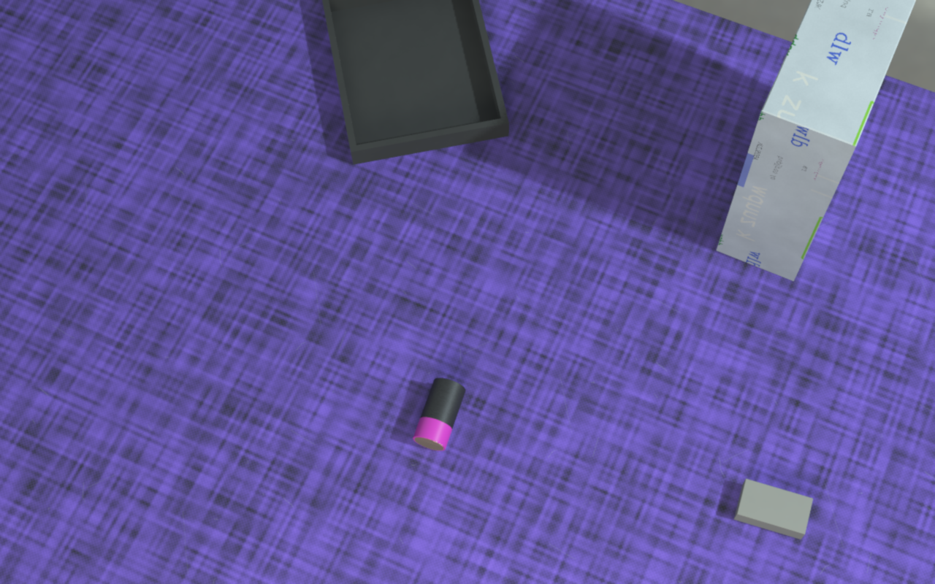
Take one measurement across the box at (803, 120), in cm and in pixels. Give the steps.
Actual span ~ 6.6 cm
Edges: (764, 104), (857, 142)
Span in pixels = sqrt((857 - 764)**2 + (142 - 104)**2) = 100 px
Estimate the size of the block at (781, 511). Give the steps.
Actual span ~ 5.1 cm
Edges: (739, 499), (808, 519)
Span in pixels = sqrt((808 - 739)**2 + (519 - 499)**2) = 72 px
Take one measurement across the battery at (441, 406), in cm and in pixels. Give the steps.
Actual span ~ 5.4 cm
Edges: (427, 448), (451, 380)
Span in pixels = sqrt((451 - 427)**2 + (448 - 380)**2) = 72 px
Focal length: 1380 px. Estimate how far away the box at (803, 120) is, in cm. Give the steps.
Depth = focal length * actual span / span in pixels = 1380 * 6.6 / 100 = 91.1 cm
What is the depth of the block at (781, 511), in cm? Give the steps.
Depth = focal length * actual span / span in pixels = 1380 * 5.1 / 72 = 97.7 cm
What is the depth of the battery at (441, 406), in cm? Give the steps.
Depth = focal length * actual span / span in pixels = 1380 * 5.4 / 72 = 103.5 cm
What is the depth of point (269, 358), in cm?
108.6
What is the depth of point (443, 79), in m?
1.184
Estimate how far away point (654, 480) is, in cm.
103.8
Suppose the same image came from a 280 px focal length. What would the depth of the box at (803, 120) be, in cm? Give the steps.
Depth = focal length * actual span / span in pixels = 280 * 6.6 / 100 = 18.5 cm
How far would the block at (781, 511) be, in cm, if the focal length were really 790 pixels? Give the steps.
Depth = focal length * actual span / span in pixels = 790 * 5.1 / 72 = 56.0 cm
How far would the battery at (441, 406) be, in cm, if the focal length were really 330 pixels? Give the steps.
Depth = focal length * actual span / span in pixels = 330 * 5.4 / 72 = 24.8 cm
